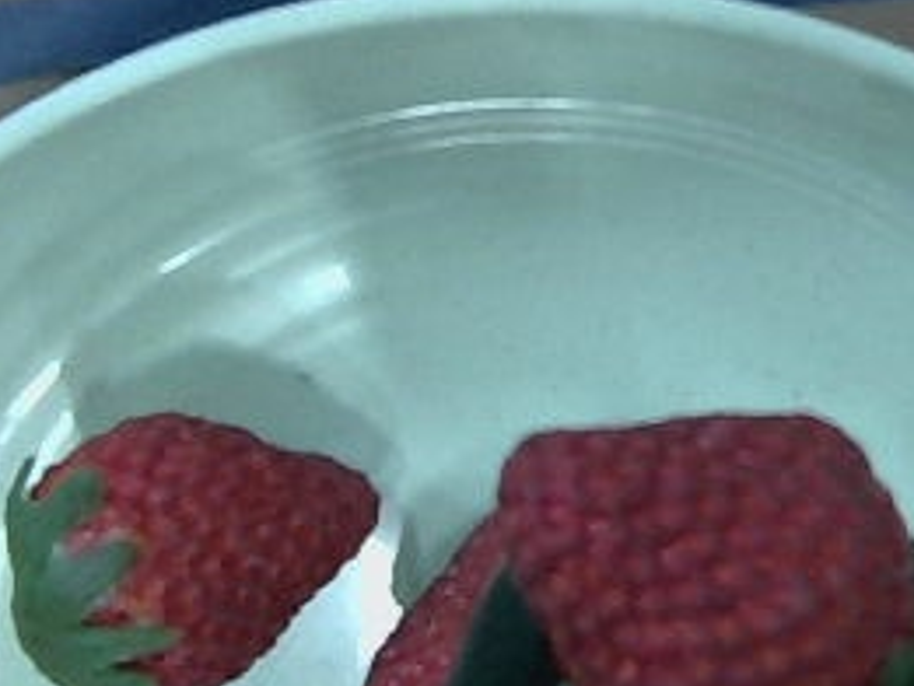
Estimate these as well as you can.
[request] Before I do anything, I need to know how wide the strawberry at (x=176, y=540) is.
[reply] I'd say 38 mm.
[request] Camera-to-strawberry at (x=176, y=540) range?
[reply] 166 mm.
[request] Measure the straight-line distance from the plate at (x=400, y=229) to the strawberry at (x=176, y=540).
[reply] Close to 40 mm.
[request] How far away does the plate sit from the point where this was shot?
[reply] Estimated at 178 mm.
